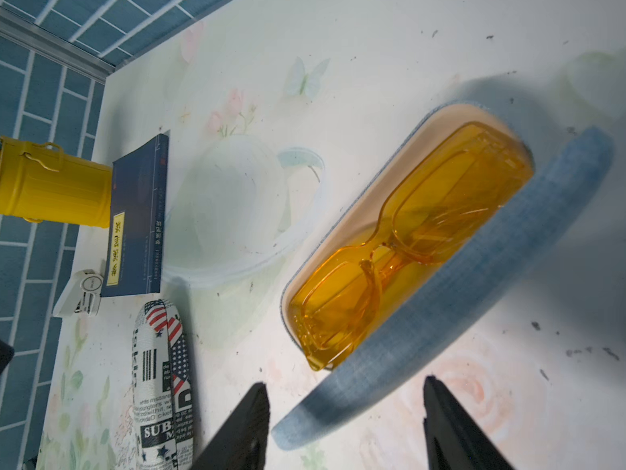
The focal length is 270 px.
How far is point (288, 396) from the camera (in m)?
0.202
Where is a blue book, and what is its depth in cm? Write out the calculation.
Position in the image: (139, 174)
Edge pixels: (130, 294), (144, 144)
Apparent span = sqrt((144 - 130)^2 + (294 - 144)^2) = 151 px
Actual span ≈ 18.5 cm
Depth = focal length * actual span / apparent span = 270 * 18.5 / 151 = 33.1 cm
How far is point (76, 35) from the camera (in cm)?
47.4
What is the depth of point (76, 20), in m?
0.442
